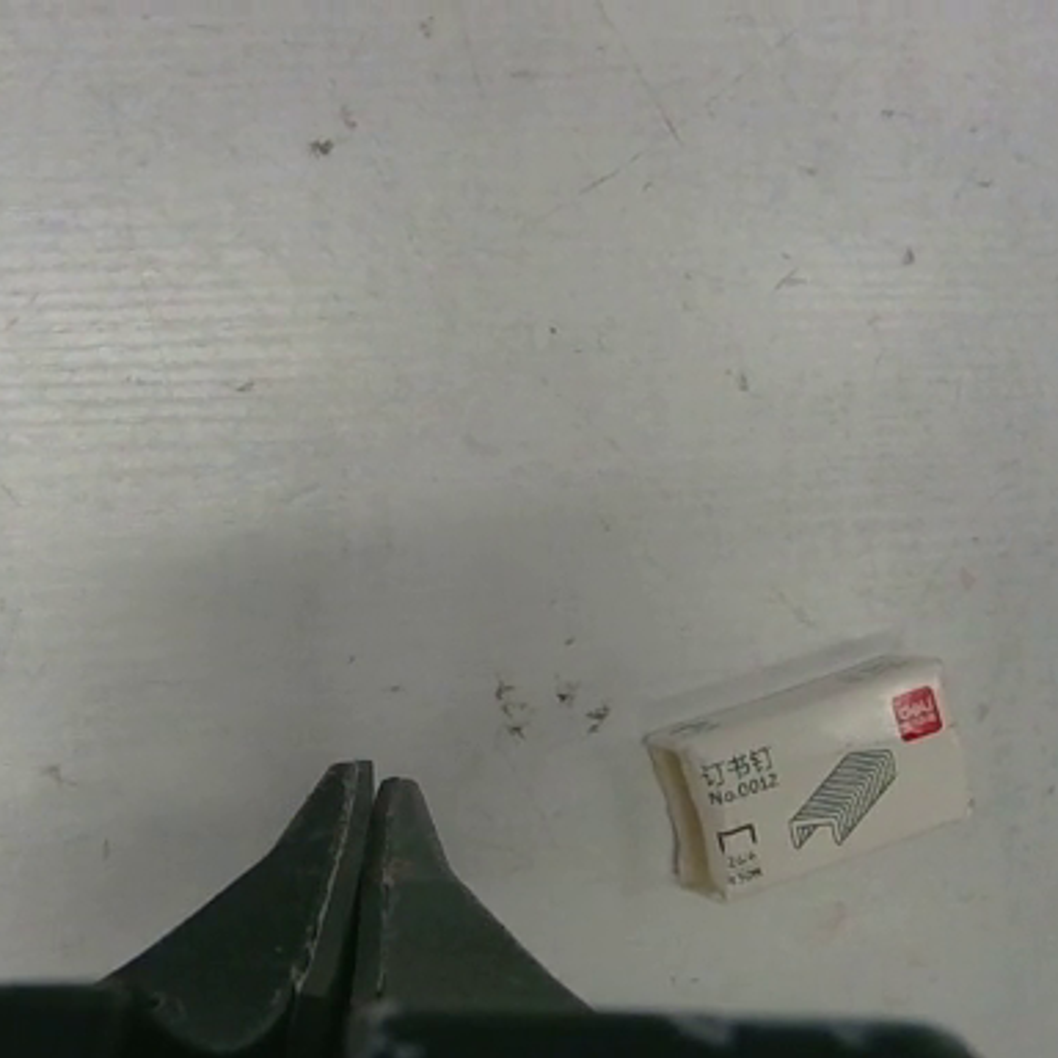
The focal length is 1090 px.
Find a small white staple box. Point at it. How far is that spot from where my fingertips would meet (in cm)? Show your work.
Where the fingertips would meet: at (373, 798), depth ~ 14.9 cm
Small white staple box: at (830, 770), depth ~ 19.0 cm
Forward = object depth - fingertip depth = 19.0 - 14.9 = 4.1 cm
Right of the fingertips ~ 7.9 cm
Down from the fingertips ~ 0.0 cm
Distance = sqrt(forward**2 + right**2 + down**2) = sqrt(4.1**2 + 7.9**2 + 0.0**2) = 8.9 cm
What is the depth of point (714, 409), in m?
0.194
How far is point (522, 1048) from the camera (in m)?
0.032
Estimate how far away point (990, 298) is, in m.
0.201
